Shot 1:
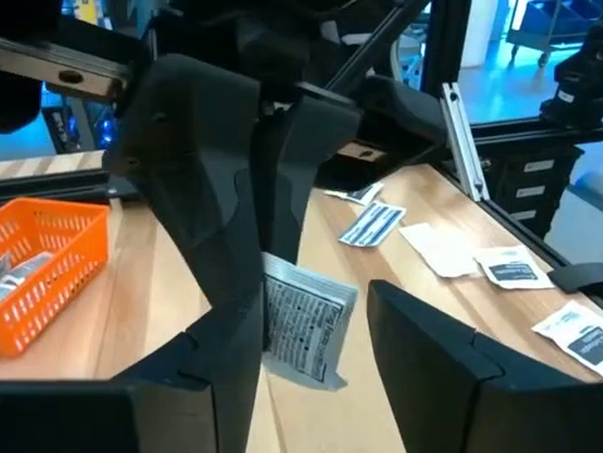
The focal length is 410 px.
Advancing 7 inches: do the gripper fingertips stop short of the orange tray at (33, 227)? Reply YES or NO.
YES.
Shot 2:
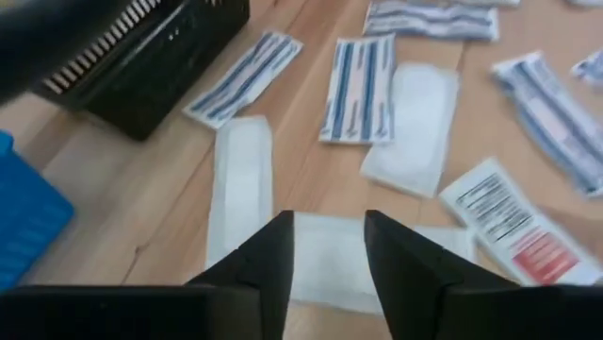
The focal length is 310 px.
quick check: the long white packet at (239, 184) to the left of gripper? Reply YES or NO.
YES.
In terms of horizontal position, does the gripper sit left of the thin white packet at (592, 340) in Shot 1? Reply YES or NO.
YES.
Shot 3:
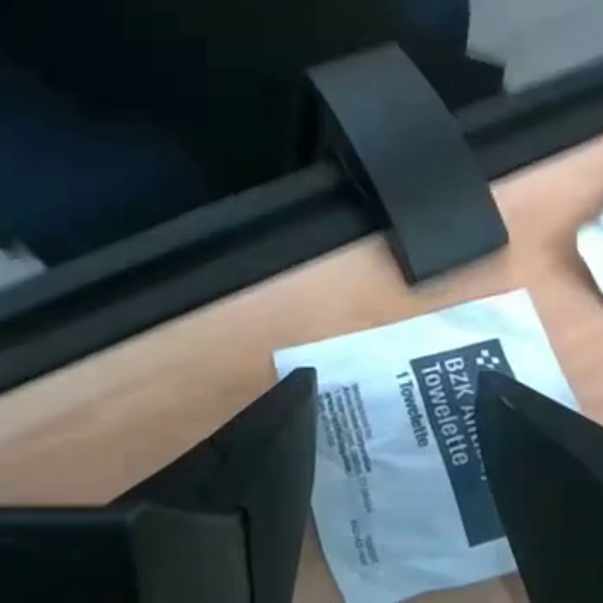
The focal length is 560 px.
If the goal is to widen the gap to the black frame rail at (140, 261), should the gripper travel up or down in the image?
down
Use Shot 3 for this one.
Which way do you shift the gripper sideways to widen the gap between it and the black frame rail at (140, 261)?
right
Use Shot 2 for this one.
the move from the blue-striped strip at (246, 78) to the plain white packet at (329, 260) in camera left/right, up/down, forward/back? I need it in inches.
right 2.0 / down 4.2 / back 2.7
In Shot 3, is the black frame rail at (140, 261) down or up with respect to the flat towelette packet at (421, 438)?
up
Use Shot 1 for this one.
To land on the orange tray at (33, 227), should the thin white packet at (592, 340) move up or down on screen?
up
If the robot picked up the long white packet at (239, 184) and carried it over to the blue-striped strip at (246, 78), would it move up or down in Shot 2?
up
